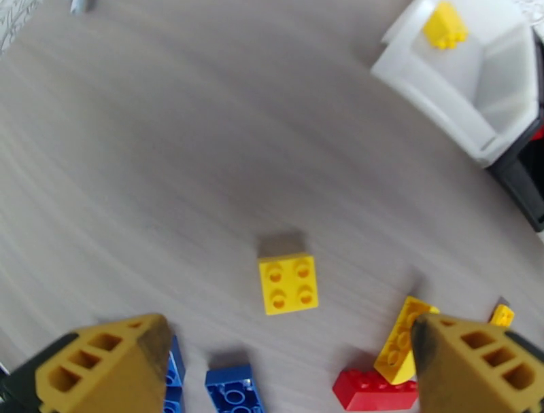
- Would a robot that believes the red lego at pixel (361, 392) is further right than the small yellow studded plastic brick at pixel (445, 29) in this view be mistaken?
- yes
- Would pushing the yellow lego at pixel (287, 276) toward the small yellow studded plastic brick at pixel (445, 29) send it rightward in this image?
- yes
